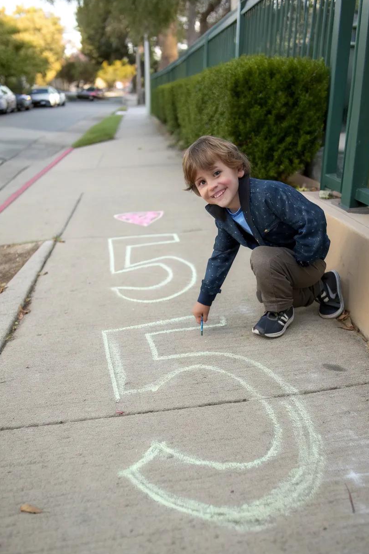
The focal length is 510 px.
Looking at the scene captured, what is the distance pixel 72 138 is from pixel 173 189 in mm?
10459

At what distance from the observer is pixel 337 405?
2.36 meters

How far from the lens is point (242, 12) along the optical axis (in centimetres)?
660

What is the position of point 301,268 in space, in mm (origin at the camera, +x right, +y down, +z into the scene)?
(667, -48, 2926)

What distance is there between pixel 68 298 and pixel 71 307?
0.51 ft

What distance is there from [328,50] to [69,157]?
7.85 metres

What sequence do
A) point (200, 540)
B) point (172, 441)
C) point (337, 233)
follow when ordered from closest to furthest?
point (200, 540) → point (172, 441) → point (337, 233)

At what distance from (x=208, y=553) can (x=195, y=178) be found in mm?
1753

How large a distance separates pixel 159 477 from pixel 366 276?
1628mm

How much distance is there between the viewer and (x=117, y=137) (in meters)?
15.1

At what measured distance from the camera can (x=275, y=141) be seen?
489cm

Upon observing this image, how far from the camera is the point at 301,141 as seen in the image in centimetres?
472

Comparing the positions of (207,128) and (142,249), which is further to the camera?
(207,128)

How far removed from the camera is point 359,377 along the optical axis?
8.43 feet

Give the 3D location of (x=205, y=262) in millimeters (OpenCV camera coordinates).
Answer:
(171, -118, 4222)

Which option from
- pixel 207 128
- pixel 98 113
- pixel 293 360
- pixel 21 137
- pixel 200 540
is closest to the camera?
pixel 200 540

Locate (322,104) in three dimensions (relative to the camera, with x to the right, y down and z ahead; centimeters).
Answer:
(122, -152, 447)

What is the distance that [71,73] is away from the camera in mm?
77033

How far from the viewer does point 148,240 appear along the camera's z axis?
486cm

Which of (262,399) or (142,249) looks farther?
(142,249)

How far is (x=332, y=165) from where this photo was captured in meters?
4.13

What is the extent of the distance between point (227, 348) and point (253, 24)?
4.83 metres

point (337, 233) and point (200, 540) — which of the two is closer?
point (200, 540)
